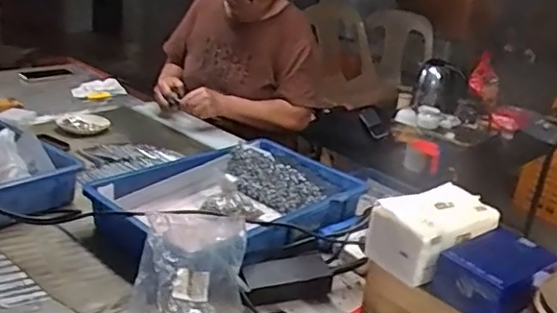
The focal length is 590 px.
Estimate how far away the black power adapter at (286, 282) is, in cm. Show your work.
Edges: (248, 287), (332, 272)
Real span ≈ 12.4 cm
Apparent span = √((332 - 248)² + (287 - 272)²) = 85 px
Depth = focal length × real span / apparent span = 590 × 12.4 / 85 = 86.1 cm
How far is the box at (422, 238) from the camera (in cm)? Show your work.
Edges: (374, 263), (466, 190)
Real span ≈ 15.8 cm
Apparent span = √((466 - 374)² + (263 - 190)²) = 117 px
Depth = focal length × real span / apparent span = 590 × 15.8 / 117 = 79.7 cm
